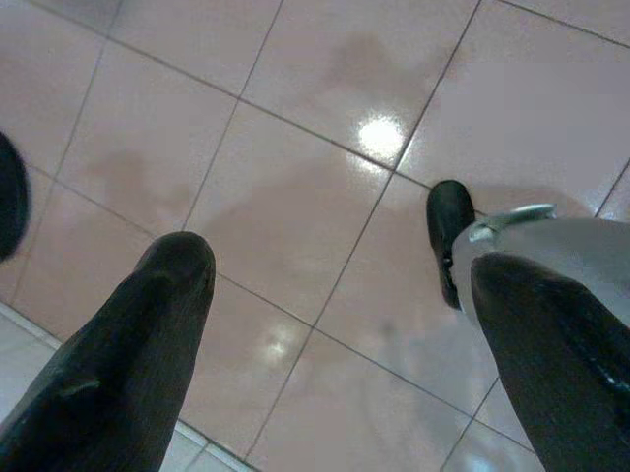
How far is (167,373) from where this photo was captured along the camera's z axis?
0.072 metres

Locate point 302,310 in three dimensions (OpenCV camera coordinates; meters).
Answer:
(-0.027, 0.129, 0.703)

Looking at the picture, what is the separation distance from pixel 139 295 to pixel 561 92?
667 mm

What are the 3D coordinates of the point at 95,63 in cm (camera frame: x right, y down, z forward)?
(-42.7, -33.7, 75.8)

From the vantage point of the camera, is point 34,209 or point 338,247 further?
point 34,209

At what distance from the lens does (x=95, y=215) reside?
79.3 centimetres

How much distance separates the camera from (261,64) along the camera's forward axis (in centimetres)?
67.9

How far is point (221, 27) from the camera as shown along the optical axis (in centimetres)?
68.7

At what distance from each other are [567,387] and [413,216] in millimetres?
595

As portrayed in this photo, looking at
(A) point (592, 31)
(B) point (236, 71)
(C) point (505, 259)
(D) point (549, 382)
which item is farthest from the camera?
(B) point (236, 71)

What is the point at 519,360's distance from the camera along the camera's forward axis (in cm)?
7.9

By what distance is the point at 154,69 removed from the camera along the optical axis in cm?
72.6

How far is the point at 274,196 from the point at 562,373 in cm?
64.8

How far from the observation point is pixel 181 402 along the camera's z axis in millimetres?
84

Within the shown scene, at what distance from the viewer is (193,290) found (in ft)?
0.278

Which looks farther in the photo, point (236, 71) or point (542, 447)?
point (236, 71)

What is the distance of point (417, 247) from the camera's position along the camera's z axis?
0.648 m

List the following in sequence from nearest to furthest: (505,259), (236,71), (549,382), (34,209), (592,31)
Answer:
(549,382)
(505,259)
(592,31)
(236,71)
(34,209)

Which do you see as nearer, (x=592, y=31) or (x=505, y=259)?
(x=505, y=259)

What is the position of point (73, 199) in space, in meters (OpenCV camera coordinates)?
(-0.497, -0.079, 0.803)

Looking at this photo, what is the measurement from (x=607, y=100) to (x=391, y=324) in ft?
1.515

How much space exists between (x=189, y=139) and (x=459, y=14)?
1.614 ft

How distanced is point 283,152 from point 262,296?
258 mm
